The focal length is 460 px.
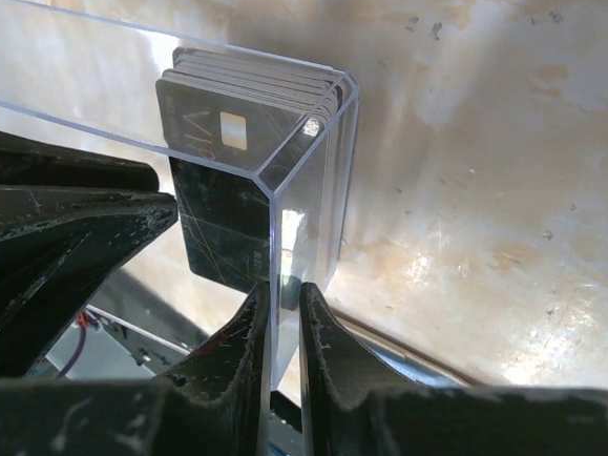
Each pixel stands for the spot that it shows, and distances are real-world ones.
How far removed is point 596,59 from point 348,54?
66 millimetres

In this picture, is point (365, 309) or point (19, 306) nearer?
point (19, 306)

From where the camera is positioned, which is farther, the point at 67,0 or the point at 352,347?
the point at 67,0

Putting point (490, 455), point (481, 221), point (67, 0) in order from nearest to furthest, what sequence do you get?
1. point (490, 455)
2. point (481, 221)
3. point (67, 0)

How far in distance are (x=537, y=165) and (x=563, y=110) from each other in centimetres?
1.7

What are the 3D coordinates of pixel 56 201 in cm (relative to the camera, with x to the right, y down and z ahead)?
(-5.9, -0.6, 10.8)

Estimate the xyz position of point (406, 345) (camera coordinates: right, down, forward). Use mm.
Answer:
(46, 52, 203)

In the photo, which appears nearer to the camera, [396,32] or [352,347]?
[352,347]

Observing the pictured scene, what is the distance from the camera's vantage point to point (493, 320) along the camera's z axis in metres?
0.17

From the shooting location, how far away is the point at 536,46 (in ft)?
0.35

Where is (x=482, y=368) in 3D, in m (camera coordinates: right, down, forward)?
(0.072, 0.056, 0.182)

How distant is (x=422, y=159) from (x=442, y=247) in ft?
0.11

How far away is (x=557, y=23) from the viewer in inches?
4.04

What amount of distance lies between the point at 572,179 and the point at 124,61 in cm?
18.7

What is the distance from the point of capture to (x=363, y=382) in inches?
2.89

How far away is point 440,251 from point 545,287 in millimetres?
35

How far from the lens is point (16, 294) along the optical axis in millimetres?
110

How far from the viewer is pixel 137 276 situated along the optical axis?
0.36 m

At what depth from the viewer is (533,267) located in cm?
14.2

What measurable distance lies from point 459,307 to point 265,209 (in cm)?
8.6

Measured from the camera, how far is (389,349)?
0.21m

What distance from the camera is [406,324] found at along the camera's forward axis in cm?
19.5

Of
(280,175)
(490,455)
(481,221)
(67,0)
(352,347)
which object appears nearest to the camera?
(490,455)
